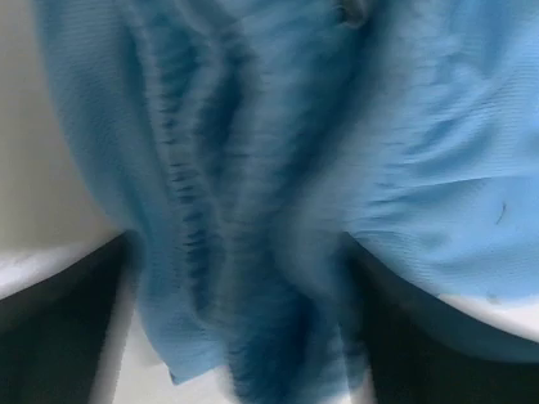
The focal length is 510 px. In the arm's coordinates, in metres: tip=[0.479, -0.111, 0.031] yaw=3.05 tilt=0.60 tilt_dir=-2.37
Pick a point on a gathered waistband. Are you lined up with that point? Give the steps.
Gathered waistband: pixel (255, 259)
Spot straight below the gripper: (234, 241)
Error right in the picture ≈ -0.001 m
Error up in the picture ≈ 0.006 m, after correcting for the viewing angle (in raw pixels, the point is below the landing spot)
Picture right, in the arm's axes = (cos(yaw), sin(yaw)) = (cos(3.05), sin(3.05)) = (-0.996, 0.091)
Picture up, in the arm's axes = (-sin(yaw), cos(yaw)) = (-0.091, -0.996)
Move = error right × picture right + error up × picture up = -0.001 × (-0.996, 0.091) + 0.006 × (-0.091, -0.996) = (0.000, -0.006) m
New position = tip + move = (0.479, -0.111) + (0.000, -0.006) = (0.479, -0.117) m
Distance to move = √(0.000² + (-0.006)²) = 0.006 m
Lined up (within 0.02 m)? 0.006 < 0.02, so yes
